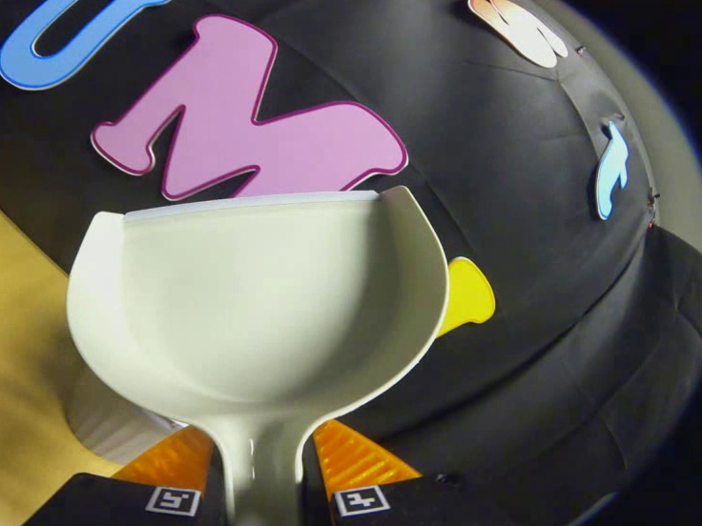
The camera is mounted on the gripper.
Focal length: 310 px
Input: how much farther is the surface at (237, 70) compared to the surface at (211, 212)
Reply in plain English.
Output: The distance from the camera to the surface at (237, 70) minus the distance to the surface at (211, 212) comes out to 143 millimetres.
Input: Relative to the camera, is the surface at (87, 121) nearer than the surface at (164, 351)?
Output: No.
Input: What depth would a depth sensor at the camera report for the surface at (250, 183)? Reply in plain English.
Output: The surface at (250, 183) has a depth from the camera of 397 millimetres.
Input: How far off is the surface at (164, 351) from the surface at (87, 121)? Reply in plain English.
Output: The segment joining the surface at (87, 121) and the surface at (164, 351) has a length of 460 millimetres.
